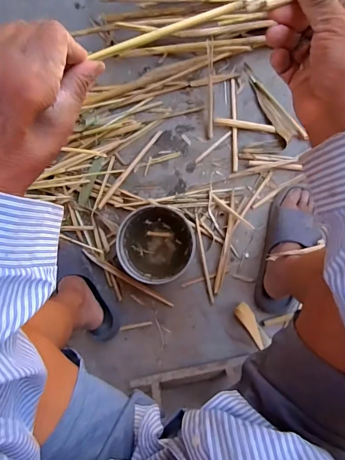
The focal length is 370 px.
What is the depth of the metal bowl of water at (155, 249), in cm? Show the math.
Endpoints: (155, 205), (155, 285)
Physical size ~ 17.0 cm
Size in the image = 285 - 205 = 80 px
Depth = focal length * physical size / size in the image = 370 * 17.0 / 80 = 78.6 cm
